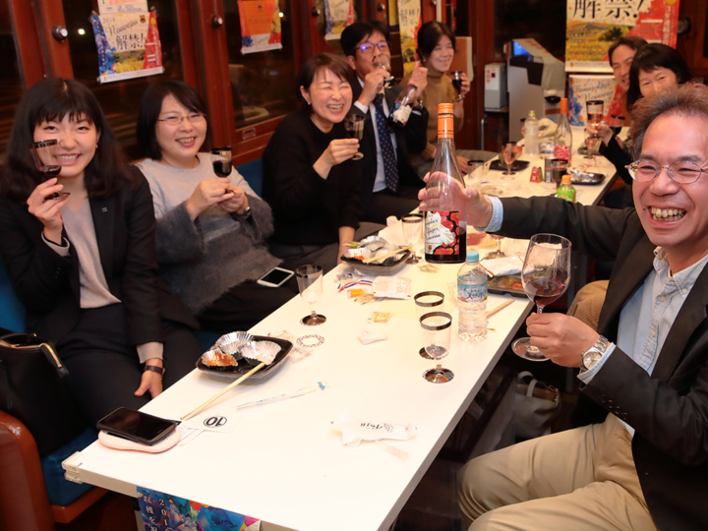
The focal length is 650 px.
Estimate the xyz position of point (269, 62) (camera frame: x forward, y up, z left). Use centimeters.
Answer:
(384, 121, 50)

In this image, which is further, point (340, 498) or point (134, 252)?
point (134, 252)

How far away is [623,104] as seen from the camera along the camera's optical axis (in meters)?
4.70

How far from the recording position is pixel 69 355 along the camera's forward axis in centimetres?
224

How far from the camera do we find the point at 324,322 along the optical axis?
2.00 m

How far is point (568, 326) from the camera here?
4.54ft

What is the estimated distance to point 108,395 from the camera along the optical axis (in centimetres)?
211

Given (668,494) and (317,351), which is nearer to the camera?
(668,494)

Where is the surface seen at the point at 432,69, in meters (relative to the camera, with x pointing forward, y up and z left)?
(4.50, 1.38, -0.55)

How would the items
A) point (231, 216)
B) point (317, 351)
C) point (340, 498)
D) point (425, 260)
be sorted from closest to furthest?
point (340, 498) → point (317, 351) → point (425, 260) → point (231, 216)

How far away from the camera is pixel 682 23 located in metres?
5.18

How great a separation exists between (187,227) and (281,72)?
174cm

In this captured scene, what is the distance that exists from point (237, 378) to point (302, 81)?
193 centimetres

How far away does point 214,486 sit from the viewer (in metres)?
1.34

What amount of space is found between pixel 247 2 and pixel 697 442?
319 centimetres

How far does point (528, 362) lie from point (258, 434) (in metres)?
2.00

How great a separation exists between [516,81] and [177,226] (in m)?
4.75

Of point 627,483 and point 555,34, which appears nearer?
point 627,483

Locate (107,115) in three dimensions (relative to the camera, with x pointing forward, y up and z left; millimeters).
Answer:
(2928, 679, 1115)

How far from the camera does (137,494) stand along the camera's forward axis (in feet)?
4.50

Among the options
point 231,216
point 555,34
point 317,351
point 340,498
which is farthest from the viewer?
point 555,34

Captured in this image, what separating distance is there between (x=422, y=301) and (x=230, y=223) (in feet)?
3.70

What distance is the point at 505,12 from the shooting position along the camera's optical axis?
6423 mm
